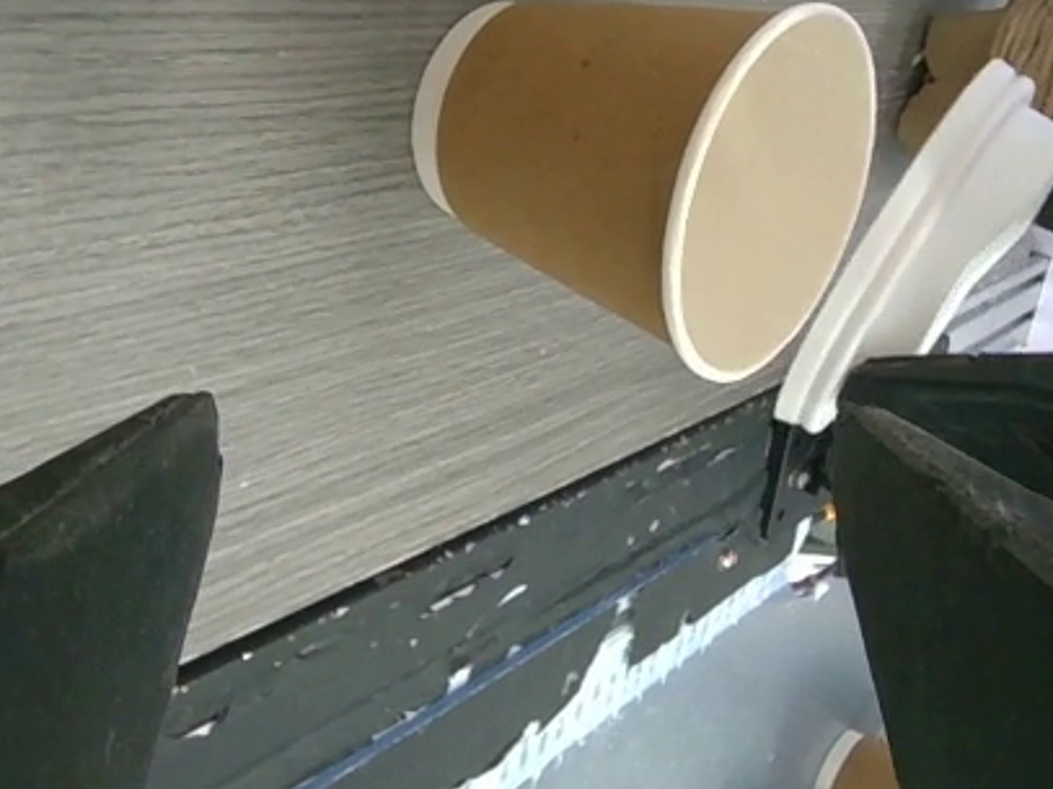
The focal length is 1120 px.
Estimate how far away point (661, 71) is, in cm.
23.5
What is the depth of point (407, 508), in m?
0.335
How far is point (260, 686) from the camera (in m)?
0.310
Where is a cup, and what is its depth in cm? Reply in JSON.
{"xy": [642, 135], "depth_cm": 23.1}
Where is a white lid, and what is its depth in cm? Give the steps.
Pixel: (987, 169)
Edge pixels: (780, 420), (1039, 114)
Size in pixels = √((1039 - 780)² + (420 - 114)²) = 401 px
Real size ≈ 7.9 cm
Depth = focal length · real size / size in pixels = 1120 · 7.9 / 401 = 22.1 cm
